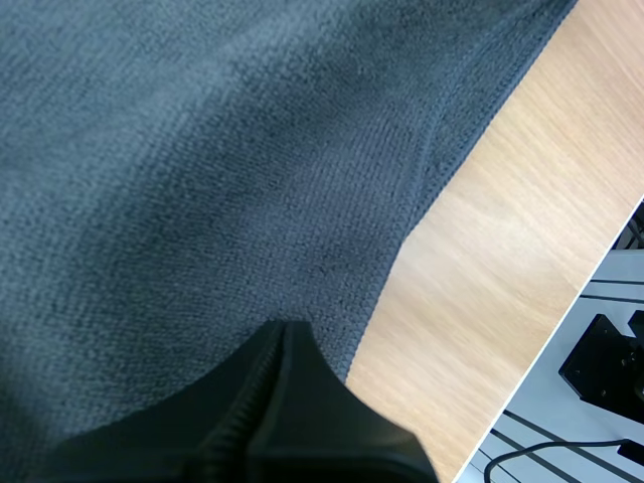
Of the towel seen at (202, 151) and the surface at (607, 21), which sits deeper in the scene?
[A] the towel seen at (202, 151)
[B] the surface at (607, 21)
B
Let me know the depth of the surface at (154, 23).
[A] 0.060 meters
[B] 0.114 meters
B
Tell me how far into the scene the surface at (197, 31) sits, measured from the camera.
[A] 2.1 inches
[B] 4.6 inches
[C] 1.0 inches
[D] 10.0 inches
B
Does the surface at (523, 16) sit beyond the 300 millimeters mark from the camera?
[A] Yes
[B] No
B
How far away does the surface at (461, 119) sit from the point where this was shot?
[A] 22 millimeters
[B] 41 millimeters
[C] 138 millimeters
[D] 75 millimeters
C
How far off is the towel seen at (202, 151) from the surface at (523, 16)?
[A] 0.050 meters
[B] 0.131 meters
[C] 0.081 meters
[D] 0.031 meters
B
